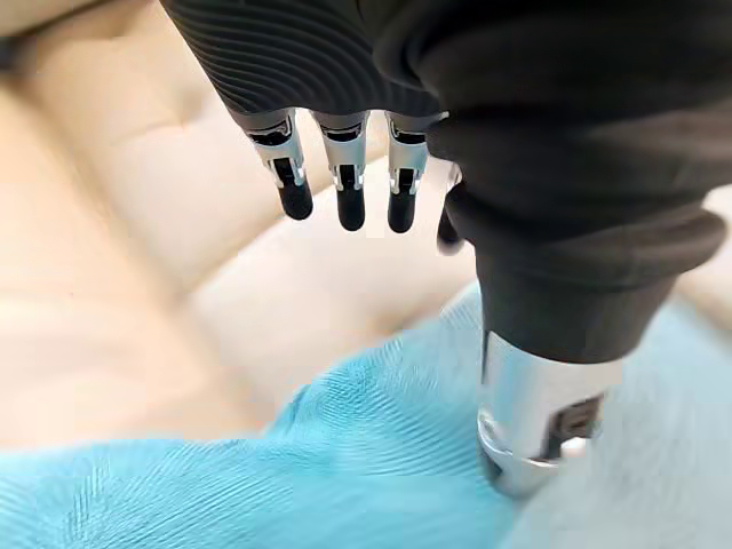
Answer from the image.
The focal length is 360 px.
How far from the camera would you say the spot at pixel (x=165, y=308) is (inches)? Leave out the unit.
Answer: 13.0
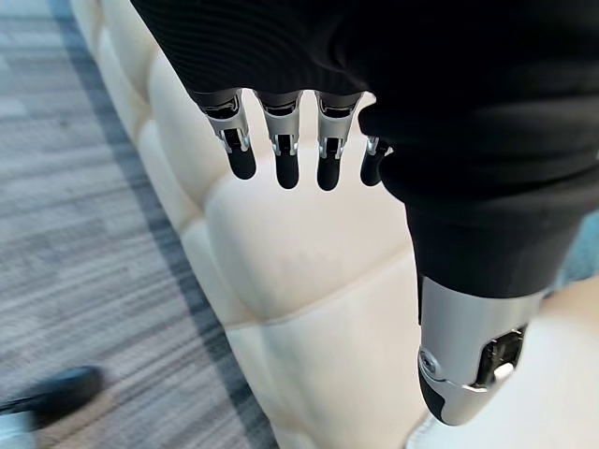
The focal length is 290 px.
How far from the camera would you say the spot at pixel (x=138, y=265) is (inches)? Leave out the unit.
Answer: 22.9
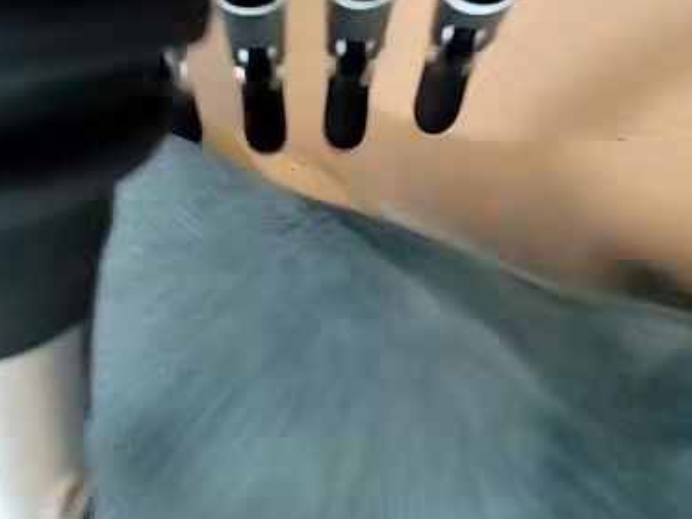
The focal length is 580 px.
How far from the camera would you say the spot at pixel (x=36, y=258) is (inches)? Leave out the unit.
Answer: 2.0
